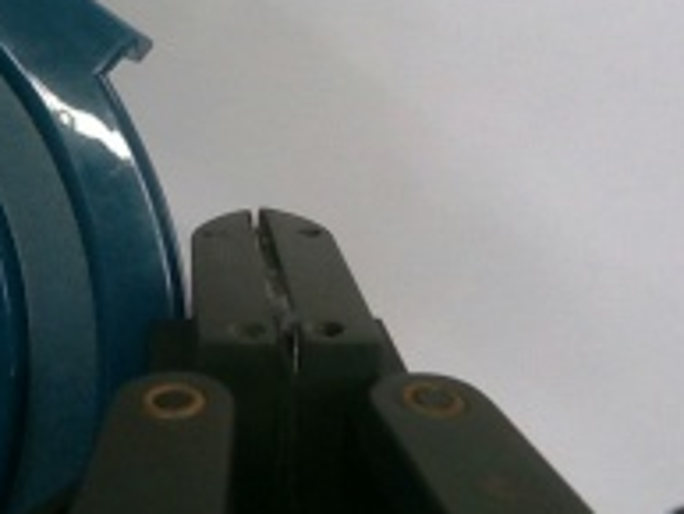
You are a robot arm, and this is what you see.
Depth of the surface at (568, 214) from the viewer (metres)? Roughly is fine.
I'd estimate 0.18 m.
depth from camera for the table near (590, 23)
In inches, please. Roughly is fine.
I'd say 8 in.
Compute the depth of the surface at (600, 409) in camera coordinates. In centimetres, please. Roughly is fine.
Approximately 18 cm.
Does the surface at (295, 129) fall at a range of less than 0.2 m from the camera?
yes
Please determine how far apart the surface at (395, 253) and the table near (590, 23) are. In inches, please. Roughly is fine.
Straight line: 3 in.
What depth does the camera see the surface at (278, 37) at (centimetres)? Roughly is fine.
Its depth is about 17 cm.
